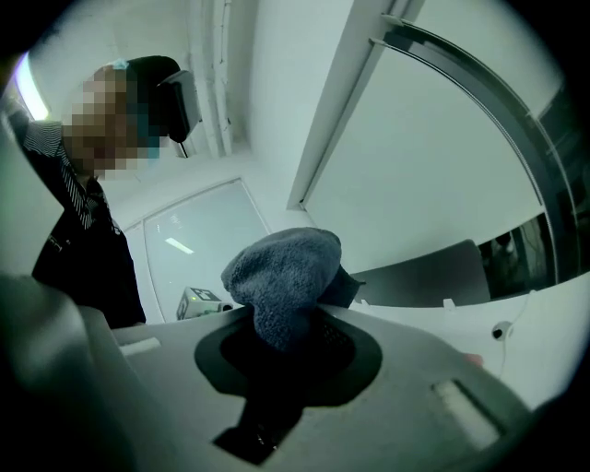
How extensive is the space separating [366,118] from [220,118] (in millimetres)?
1314

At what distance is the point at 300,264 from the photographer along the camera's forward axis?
0.090 m

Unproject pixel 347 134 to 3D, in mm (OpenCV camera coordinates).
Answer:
(264, -512, 592)

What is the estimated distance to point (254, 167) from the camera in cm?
143.7

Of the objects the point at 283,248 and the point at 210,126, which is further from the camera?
the point at 210,126

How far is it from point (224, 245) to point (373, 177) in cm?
115.5

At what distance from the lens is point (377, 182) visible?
1.914 ft

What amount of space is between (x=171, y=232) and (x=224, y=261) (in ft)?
1.951

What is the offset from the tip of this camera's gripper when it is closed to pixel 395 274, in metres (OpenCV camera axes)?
(0.433, 0.112, 0.396)

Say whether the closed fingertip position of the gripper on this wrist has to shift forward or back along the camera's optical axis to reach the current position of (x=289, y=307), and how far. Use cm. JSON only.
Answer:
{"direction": "back", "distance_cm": 2.9}

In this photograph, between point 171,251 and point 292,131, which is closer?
point 292,131

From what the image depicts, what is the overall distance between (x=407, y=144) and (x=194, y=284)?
5.015ft

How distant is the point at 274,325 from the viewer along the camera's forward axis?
0.074 meters

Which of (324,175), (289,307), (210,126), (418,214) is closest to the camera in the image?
(289,307)

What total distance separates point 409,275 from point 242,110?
2031mm

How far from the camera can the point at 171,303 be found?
83.3 centimetres

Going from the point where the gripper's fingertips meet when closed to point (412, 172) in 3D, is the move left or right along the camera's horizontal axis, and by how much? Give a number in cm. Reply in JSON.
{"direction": "right", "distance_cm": 46.9}

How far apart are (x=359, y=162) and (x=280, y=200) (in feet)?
2.809

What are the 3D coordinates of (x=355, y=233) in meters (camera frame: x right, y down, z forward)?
(0.390, -0.010, 0.860)

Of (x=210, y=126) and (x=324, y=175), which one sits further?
(x=210, y=126)

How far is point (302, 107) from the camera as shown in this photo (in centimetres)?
56.1

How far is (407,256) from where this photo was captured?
58.1cm

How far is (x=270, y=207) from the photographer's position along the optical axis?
4.249 feet

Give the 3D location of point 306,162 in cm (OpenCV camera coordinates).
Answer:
(7.3, -45.9, 82.2)

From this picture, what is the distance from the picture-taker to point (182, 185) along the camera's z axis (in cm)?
121.6

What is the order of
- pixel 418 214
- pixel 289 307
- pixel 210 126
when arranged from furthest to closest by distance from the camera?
pixel 210 126
pixel 418 214
pixel 289 307

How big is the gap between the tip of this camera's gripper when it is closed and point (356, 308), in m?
0.928
